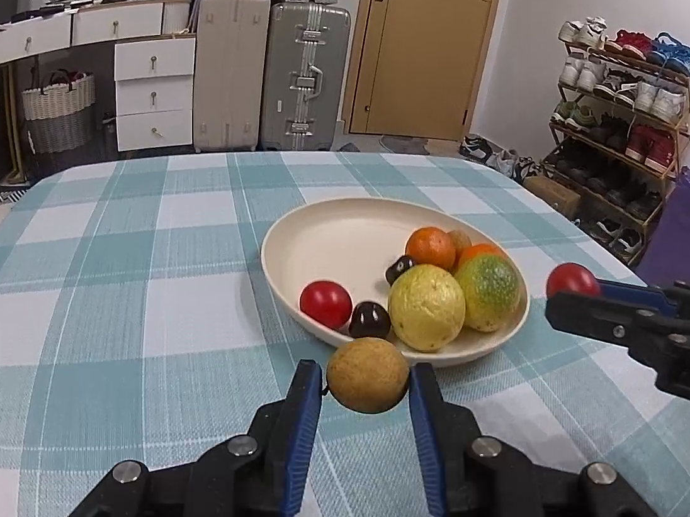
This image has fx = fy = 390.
The yellow fruit seen at x=426, y=305 less wide than 8.8cm? Answer yes or no.
Answer: Yes
Not the length, the width: how wide is the brown round fruit seen at x=367, y=373?
Answer: 2.5cm
How far back from the lens is the cream plate seen at x=345, y=243?
Answer: 32.5cm
